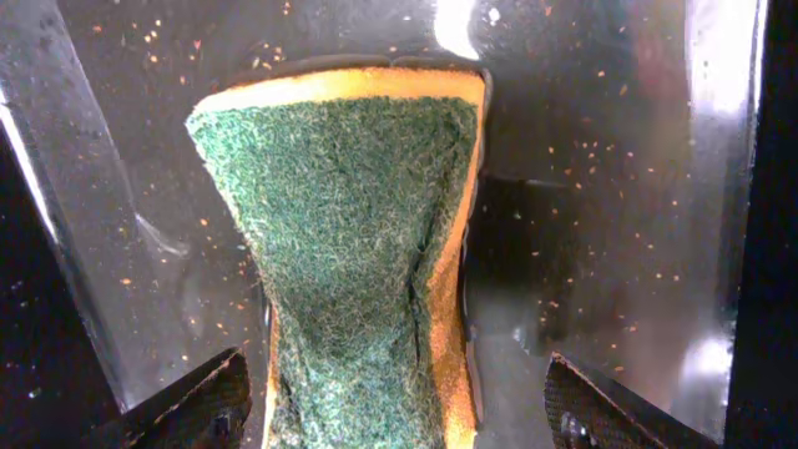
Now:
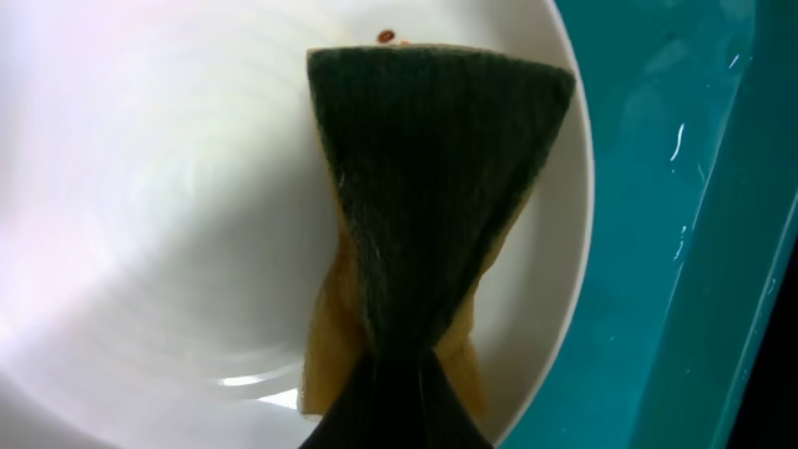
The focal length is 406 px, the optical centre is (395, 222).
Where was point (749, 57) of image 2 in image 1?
out of view
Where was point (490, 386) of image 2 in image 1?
out of view
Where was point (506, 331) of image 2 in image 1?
out of view
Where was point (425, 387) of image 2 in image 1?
on the gripper
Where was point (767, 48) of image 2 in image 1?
out of view
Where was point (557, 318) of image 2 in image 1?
out of view
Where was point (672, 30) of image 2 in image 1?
out of view
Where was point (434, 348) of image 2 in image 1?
on the gripper
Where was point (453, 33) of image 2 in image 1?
out of view
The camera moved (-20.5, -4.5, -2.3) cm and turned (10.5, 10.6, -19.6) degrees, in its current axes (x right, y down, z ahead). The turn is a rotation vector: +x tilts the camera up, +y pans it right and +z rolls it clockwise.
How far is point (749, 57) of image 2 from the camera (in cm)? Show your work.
Match in image 1: out of view, so can't triangulate
Depth by eye ~ 10.9 cm
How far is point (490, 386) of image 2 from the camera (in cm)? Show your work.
Match in image 1: out of view, so can't triangulate
Depth by eye ~ 11.6 cm
